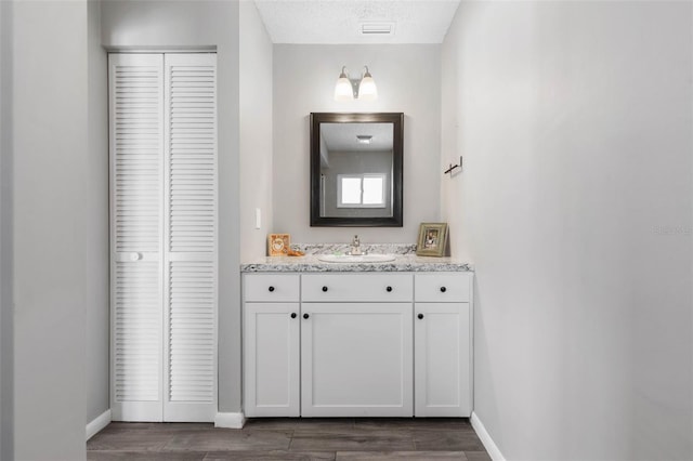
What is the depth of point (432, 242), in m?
2.760
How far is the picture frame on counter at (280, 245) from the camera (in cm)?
276.0
